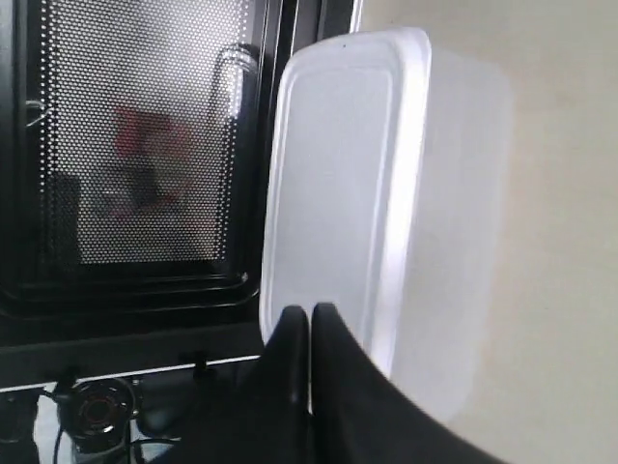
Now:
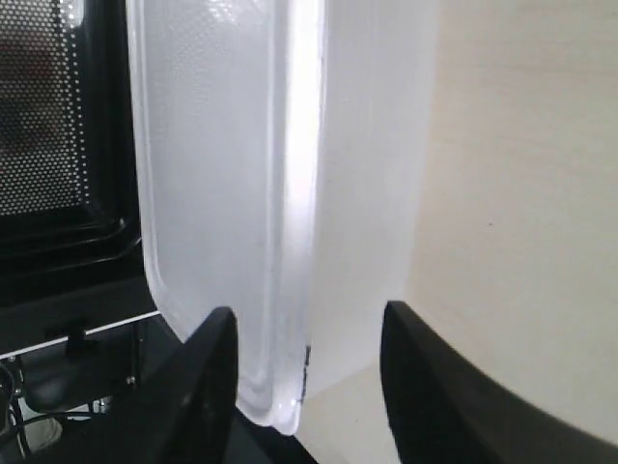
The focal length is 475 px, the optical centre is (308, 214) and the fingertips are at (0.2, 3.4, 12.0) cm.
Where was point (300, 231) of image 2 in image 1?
[391, 292]
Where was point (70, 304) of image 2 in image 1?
[198, 337]
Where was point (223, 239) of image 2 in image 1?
[329, 292]
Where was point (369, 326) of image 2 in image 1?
[449, 385]
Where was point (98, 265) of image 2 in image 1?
[222, 308]
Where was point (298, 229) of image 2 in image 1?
[390, 290]
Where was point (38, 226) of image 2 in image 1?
[177, 272]
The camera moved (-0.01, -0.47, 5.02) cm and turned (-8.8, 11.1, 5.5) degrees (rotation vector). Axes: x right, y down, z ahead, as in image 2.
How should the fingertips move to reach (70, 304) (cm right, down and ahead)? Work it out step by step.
Match in image 1: (198, 337)
Lens distortion: small
Without the rotation = (198, 337) rotated by (8.8, -11.1, -5.5) degrees = (110, 281)
Shift in x = 110 - 70 = 40 px
Pixels from centre = 110 - 308 = -198 px
Depth = (focal length × move right - pixels from centre × move ahead) / shift = (475 × (-0.01) - (-198) × 5.02) / 40 = (-4.75 - (-993.96)) / 40 = 989.21 / 40 = 24.7 cm
Right of the camera ≈ -12.2 cm
Down from the camera ≈ 4.7 cm
From the fingertips = (right, down, depth) - fingertips = (-12.2, 4.7, 24.7) - (0.2, 3.4, 12.0) = (-12.4, 1.3, 12.7) cm
If I closed now, would that point be between the fingertips? no
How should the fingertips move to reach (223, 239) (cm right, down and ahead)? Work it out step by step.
Match in image 1: (329, 292)
Lens distortion: small
Without the rotation = (329, 292) rotated by (8.8, -11.1, -5.5) degrees = (241, 221)
Shift in x = 241 - 223 = 18 px
Pixels from centre = 241 - 308 = -67 px
Depth = (focal length × move right - pixels from centre × move ahead) / shift = (475 × (-0.01) - (-67) × 5.02) / 18 = (-4.75 - (-336.34)) / 18 = 331.59 / 18 = 18.4 cm
Right of the camera = (x - centre x) × depth / focal length = (223 - 308) × 18.4 / 475 = -3.3 cm
Down from the camera = (y - centre y) × depth / focal length = (239 - 214) × 18.4 / 475 = 1.0 cm
From the fingertips = (right, down, depth) - fingertips = (-3.3, 1.0, 18.4) - (0.2, 3.4, 12.0) = (-3.5, -2.4, 6.4) cm
If I closed now, would that point be between the fingertips? no
